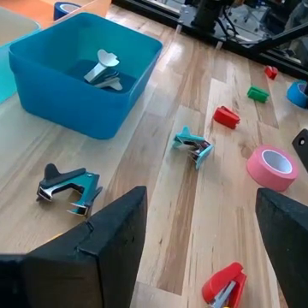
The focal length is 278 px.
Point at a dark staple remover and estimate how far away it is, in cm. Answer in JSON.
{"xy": [68, 184], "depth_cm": 23.6}
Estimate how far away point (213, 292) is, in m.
0.21
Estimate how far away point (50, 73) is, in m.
0.26
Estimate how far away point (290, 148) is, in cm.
44.6
